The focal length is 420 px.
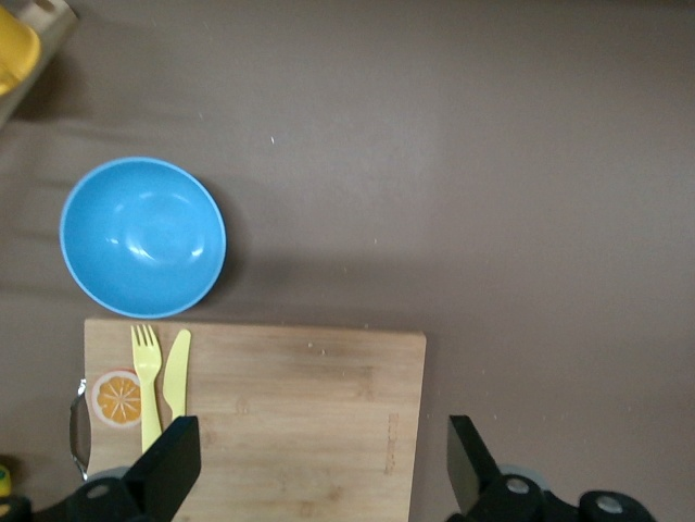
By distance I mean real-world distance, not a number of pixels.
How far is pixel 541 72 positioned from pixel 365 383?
35.4cm

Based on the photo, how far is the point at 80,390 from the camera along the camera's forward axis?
0.415 metres

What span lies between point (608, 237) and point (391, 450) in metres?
0.318

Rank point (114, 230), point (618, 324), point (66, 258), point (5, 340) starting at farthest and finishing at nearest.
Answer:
point (618, 324) > point (5, 340) > point (114, 230) > point (66, 258)

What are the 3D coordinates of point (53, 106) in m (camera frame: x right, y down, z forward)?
(-0.272, -0.146, 0.382)

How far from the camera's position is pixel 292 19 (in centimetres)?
38.8

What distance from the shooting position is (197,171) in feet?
1.309

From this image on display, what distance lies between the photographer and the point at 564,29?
40.8 cm

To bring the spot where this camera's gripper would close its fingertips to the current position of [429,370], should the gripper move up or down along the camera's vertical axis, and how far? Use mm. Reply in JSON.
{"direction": "down", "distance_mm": 47}

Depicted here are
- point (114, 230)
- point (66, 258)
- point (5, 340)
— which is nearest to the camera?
point (66, 258)

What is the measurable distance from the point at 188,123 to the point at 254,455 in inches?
13.05

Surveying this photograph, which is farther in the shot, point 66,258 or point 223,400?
point 223,400

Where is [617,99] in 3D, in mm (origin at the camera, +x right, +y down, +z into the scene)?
(268, -167, 420)

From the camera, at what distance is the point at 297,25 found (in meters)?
0.389

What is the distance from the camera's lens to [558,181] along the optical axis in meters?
0.426

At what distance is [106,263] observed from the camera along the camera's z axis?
374 mm

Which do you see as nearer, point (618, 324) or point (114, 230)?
point (114, 230)

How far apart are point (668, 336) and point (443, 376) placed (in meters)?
0.253

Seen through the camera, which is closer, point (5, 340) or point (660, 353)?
point (5, 340)

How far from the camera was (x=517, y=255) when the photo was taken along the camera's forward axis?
432 mm

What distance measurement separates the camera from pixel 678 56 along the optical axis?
0.419 metres

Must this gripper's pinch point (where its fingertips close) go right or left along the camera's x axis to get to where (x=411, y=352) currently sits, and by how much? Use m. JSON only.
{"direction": "right", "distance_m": 0.071}

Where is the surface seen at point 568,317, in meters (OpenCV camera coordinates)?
(0.231, 0.054, 0.445)

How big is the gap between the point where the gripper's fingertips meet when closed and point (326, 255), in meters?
0.264

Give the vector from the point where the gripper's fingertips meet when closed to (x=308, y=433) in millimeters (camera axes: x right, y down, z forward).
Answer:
(-32, 108, 262)

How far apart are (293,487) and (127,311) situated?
243 mm

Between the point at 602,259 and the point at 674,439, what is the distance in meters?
0.230
